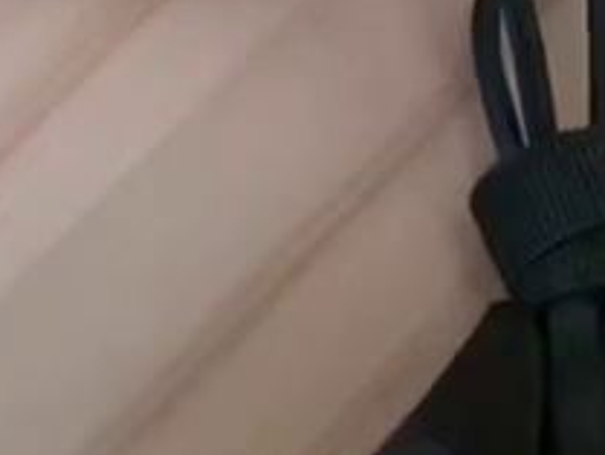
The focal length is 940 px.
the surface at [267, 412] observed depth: 10 cm.
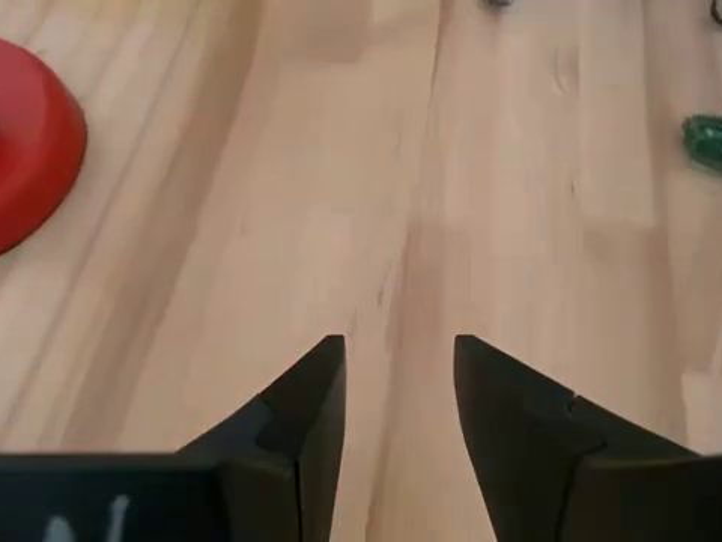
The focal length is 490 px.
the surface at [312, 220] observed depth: 26 cm.
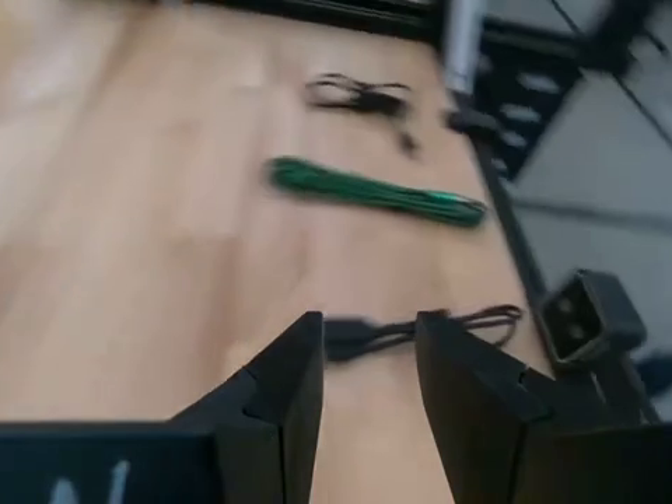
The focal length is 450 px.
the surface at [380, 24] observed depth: 55 cm.
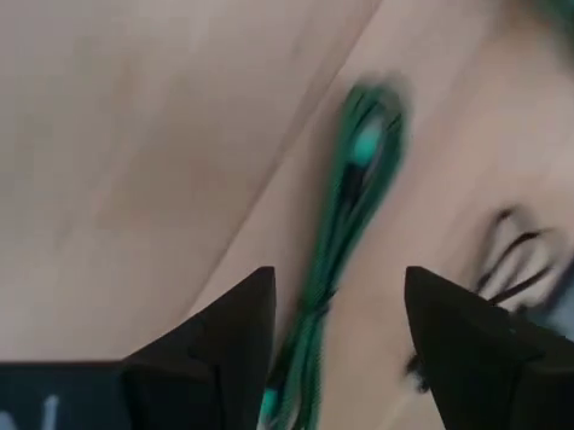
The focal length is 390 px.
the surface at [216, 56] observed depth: 13 cm.
